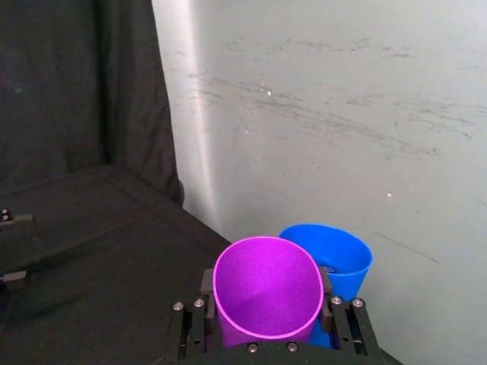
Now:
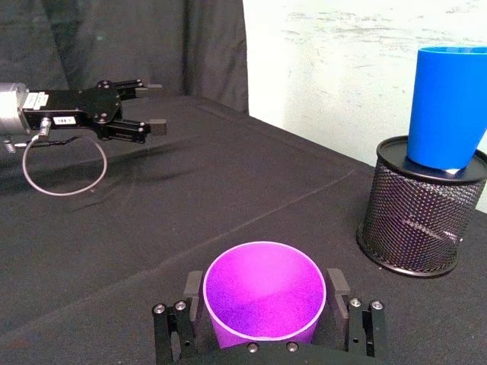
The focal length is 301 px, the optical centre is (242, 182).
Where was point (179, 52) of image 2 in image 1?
[95, 122]
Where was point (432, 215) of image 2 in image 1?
out of view
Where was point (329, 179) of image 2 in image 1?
hidden
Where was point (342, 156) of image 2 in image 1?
hidden
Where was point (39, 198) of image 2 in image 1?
out of view
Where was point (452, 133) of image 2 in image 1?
hidden
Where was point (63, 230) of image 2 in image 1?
out of view
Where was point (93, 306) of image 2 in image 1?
out of view
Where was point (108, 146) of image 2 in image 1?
out of view
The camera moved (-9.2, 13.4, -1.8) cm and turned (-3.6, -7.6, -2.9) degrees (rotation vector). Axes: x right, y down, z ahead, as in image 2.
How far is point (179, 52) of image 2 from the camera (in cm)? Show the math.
Match in image 1: (95, 122)
Lens distortion: small
With the camera's turn undone = (95, 122) rotated by (3.6, 7.6, 2.9) degrees = (143, 100)
Disparity in y = 100 - 52 = 48 px
Pixels from centre = 100 - 182 = -82 px
Depth = (focal length × move down - pixels from centre × move ahead) / disparity = (301 × 13.4 - (-82) × (-1.8)) / 48 = (4033.4 - 147.6) / 48 = 3885.8 / 48 = 81.0 cm
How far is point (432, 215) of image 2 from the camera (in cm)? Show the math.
Match in image 1: out of view, so can't triangulate
Depth by eye ≈ 22.7 cm
